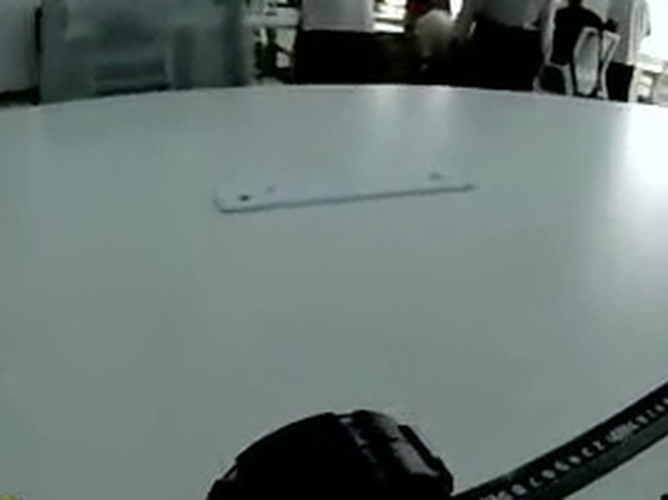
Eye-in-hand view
Q: whether the surface at [141, 351] is farther from the viewer than the surface at [404, 291]
Reply YES or NO.
A: NO
Q: Camera distance of the surface at [173, 73]? Answer in a sentence.
A: The surface at [173, 73] has a depth from the camera of 46.2 in.
Q: From where this photo was taken, how far away is the surface at [549, 246]? Answer in a sentence.
A: The estimated depth of the surface at [549, 246] from the camera is 18.0 in.
Q: In terms of distance to the camera, which is greater: the surface at [459, 213] or the surface at [123, 261]? Answer in a sentence.
A: Of the surface at [459, 213] and the surface at [123, 261], the one sitting further away is the surface at [459, 213].
Q: Measure the straight-line distance from the surface at [123, 261] to the surface at [173, 73]. Answer in a sentence.
A: The straight-line distance between the surface at [123, 261] and the surface at [173, 73] is 35.6 in.
Q: At what distance from the camera does the surface at [411, 348] appear? Use a full sentence.
A: The distance from the camera to the surface at [411, 348] comes out to 12.9 in.
Q: Say how far the surface at [411, 348] is from the surface at [459, 213]. Answer in a sentence.
A: The Euclidean distance from the surface at [411, 348] to the surface at [459, 213] measures 8.9 in.
